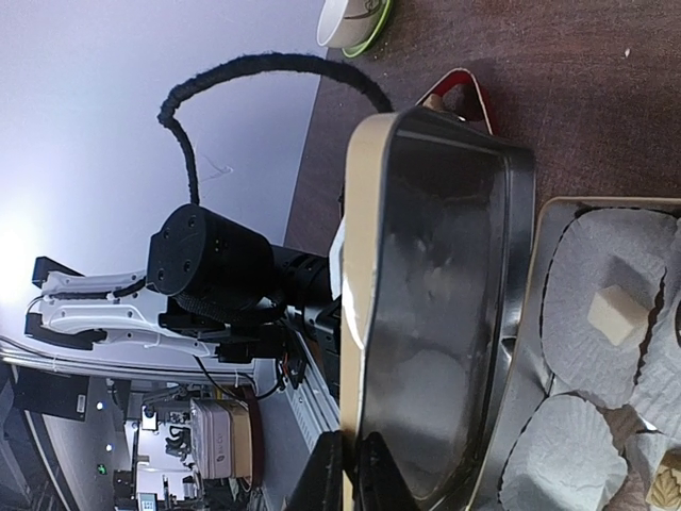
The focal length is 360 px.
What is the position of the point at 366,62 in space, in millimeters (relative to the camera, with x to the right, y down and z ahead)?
(30, -270, 463)

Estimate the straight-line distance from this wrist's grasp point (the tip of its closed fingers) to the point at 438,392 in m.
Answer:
0.057

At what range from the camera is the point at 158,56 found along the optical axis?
56.3 centimetres

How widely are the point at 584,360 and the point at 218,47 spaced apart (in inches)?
29.29

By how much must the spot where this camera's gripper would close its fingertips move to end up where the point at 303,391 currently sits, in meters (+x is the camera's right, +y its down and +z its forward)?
(-0.068, 0.165, 0.454)

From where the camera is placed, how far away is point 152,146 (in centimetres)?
61.9

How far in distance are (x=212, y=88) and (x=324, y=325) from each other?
619 millimetres

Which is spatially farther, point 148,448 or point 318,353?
point 148,448

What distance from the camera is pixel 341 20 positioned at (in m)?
0.381

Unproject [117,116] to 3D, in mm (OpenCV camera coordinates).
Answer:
(-443, -265, 571)

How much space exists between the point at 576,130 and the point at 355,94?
1.178 ft

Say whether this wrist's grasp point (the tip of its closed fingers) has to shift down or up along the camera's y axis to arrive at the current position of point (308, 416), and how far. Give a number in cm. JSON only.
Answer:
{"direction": "down", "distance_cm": 19.5}

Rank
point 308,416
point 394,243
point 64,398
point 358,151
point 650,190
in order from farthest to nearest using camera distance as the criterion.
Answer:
point 64,398 → point 308,416 → point 650,190 → point 394,243 → point 358,151

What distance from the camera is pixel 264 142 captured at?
69.1cm

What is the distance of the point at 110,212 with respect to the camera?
62.1 centimetres

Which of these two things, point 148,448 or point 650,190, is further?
point 148,448

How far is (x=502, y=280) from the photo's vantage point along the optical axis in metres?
0.173

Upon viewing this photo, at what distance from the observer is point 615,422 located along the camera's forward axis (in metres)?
0.133

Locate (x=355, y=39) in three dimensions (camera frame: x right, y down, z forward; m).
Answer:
(0.013, -0.281, 0.419)

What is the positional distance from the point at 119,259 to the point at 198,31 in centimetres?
49.0

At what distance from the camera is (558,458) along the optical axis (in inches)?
6.28

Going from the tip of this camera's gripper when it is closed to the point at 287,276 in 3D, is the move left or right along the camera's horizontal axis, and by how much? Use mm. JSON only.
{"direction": "left", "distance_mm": 40}

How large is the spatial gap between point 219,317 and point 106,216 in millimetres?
578

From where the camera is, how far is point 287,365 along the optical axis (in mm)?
596

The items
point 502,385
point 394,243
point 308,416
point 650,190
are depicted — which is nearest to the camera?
point 394,243

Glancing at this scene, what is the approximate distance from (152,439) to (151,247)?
13.923 ft

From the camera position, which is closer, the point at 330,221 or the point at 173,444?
the point at 330,221
